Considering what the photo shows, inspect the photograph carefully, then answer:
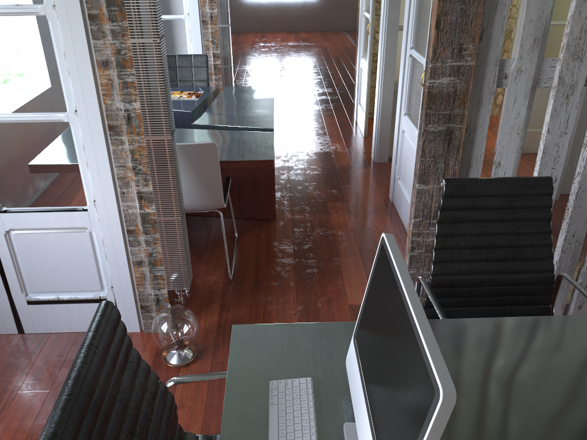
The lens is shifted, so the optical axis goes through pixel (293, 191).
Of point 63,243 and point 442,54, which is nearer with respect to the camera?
point 442,54

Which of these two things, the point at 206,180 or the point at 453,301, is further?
the point at 206,180

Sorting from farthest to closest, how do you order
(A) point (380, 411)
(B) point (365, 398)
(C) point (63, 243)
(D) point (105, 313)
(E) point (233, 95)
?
(E) point (233, 95) > (C) point (63, 243) > (D) point (105, 313) > (B) point (365, 398) > (A) point (380, 411)

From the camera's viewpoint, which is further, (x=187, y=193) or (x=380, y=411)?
(x=187, y=193)

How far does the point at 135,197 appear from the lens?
90.3 inches

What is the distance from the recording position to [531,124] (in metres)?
4.68

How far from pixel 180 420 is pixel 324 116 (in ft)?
13.8

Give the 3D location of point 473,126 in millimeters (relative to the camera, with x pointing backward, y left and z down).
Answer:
(-2142, -759, -273)

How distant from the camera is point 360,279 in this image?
120 inches

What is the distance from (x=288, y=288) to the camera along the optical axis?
298 centimetres

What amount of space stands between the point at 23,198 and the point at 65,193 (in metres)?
0.20

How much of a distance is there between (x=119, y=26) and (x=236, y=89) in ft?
8.20

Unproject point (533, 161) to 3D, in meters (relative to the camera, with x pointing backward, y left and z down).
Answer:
(-4.63, -2.19, -0.27)

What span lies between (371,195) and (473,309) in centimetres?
207

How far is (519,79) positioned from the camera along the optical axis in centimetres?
206

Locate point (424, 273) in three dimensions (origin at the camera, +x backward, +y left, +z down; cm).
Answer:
(-242, -62, 39)

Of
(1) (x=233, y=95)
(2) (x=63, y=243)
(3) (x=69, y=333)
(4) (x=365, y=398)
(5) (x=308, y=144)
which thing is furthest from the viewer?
(5) (x=308, y=144)

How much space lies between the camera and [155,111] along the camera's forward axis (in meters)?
2.10

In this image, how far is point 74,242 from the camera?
2424 mm

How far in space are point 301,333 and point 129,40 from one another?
1298mm

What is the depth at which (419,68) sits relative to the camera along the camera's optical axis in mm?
3173

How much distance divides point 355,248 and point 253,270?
0.70 meters

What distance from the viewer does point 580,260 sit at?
3.21 m
